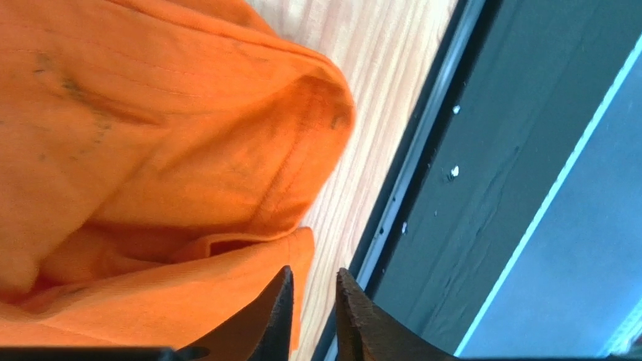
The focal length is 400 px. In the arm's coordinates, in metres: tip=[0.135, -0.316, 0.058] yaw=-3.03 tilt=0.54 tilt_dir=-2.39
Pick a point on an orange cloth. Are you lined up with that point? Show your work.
Orange cloth: at (133, 127)
Going straight down, the gripper lands at: (276, 225)
Error right in the image ≈ -0.048 m
Error up in the image ≈ 0.054 m
Image right, in the arm's axes = (cos(yaw), sin(yaw)) = (cos(-3.03), sin(-3.03)) = (-0.994, -0.111)
Image up, in the arm's axes = (-sin(yaw), cos(yaw)) = (0.111, -0.994)
Move = error right × image right + error up × image up = -0.048 × (-0.994, -0.111) + 0.054 × (0.111, -0.994) = (0.054, -0.048) m
Target = tip + move = (0.135, -0.316) + (0.054, -0.048) = (0.189, -0.364) m
Distance to move = √(0.054² + (-0.048)²) = 0.072 m
Lined up (within 0.02 m)? 0.072 ≥ 0.02, so no
